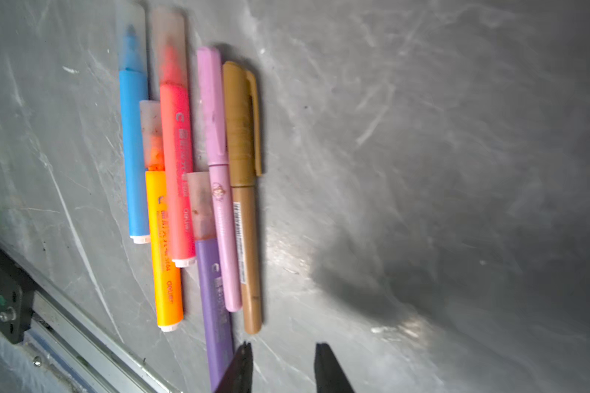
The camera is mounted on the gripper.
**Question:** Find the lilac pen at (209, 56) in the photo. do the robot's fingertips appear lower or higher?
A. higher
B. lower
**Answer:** B

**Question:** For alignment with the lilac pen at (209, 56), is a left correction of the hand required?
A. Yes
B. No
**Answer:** A

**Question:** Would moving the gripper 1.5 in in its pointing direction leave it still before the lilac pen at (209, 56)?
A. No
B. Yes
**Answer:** B

